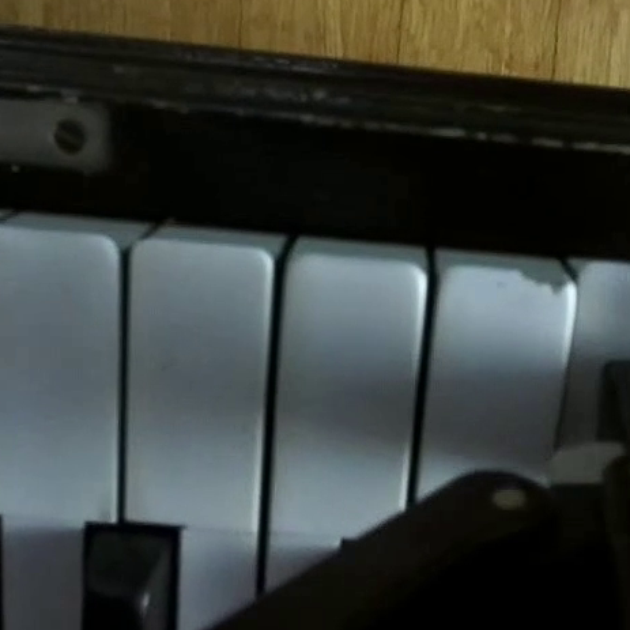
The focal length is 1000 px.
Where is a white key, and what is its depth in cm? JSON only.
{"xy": [504, 295], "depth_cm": 15.5}
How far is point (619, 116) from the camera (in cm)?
18.1
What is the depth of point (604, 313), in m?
0.158
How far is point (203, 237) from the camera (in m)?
0.154
